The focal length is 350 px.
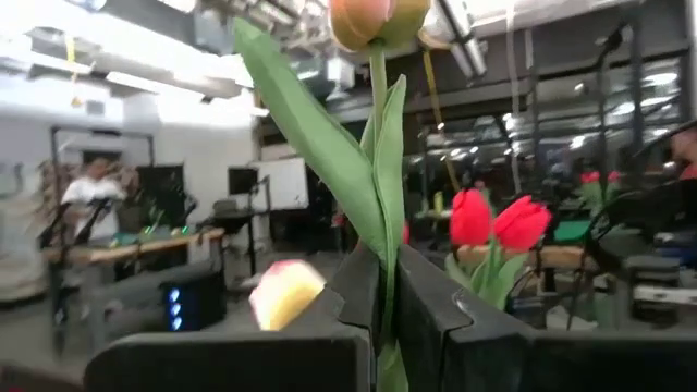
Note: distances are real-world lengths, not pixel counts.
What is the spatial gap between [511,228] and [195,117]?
5368 millimetres

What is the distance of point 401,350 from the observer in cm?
8.8

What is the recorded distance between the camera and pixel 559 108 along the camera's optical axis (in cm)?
412.6

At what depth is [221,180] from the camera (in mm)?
5204

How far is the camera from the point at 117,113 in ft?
13.992

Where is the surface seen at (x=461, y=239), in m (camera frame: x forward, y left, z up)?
(0.291, -0.090, -0.033)

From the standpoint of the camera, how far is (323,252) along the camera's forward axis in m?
5.488

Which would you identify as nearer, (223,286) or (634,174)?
(634,174)

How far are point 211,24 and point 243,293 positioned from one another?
277.5 cm

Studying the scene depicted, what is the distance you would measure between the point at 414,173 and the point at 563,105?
1.925 m

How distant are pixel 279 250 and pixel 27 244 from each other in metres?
3.083

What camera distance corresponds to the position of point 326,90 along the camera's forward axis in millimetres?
4832

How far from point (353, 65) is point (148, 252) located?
11.530ft

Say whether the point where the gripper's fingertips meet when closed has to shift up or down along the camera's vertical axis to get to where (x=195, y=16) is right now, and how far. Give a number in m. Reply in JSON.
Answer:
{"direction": "up", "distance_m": 1.672}

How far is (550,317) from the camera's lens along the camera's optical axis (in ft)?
6.543

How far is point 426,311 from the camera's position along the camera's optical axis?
67 mm

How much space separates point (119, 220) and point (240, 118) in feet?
8.951

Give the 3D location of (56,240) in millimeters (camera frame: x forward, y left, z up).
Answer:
(2796, 2375, -327)

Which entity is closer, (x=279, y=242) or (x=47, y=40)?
(x=47, y=40)

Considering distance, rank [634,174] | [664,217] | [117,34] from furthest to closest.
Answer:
1. [117,34]
2. [634,174]
3. [664,217]

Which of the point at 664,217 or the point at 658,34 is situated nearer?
the point at 664,217

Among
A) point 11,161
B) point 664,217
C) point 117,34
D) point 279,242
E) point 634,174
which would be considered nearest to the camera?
point 664,217

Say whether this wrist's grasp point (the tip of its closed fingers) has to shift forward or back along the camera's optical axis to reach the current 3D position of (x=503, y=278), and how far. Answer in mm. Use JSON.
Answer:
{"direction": "forward", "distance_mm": 192}

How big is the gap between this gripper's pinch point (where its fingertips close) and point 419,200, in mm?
4581

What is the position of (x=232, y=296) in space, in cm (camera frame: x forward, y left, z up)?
(392.8, 133.6, -108.8)

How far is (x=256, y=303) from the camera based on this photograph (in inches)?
6.14

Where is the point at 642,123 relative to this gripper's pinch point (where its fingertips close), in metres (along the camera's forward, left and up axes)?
(1.458, -1.293, 0.360)
